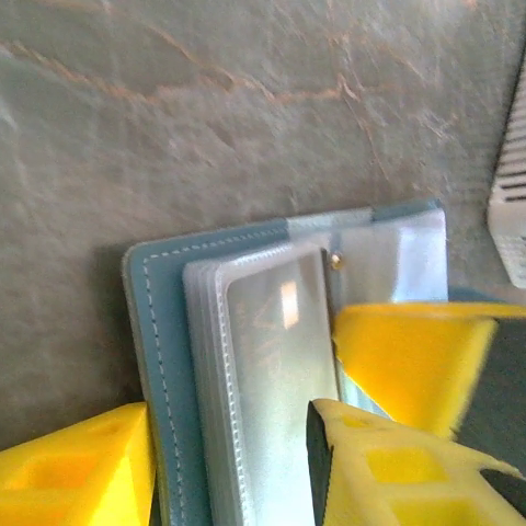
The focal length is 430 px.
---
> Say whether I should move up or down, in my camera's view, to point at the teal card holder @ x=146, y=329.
Up.
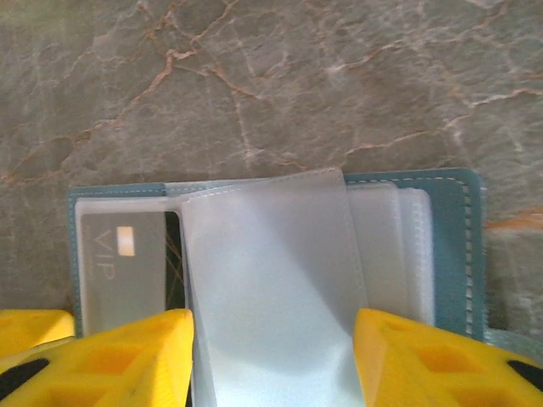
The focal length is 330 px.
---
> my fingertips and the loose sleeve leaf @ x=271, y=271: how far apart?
About 0.015 meters.
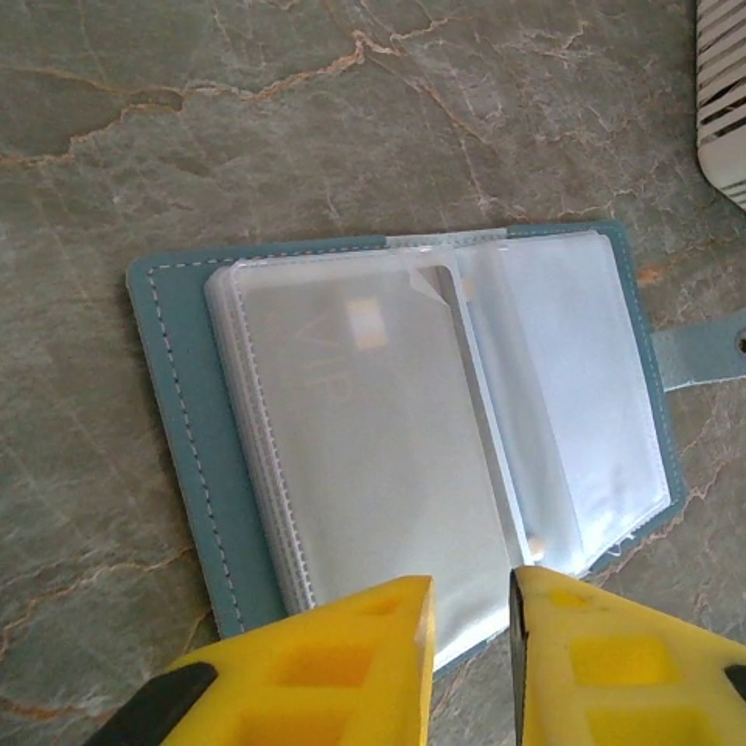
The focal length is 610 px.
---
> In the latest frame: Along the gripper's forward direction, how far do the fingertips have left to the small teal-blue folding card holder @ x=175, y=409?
About 0.029 meters.
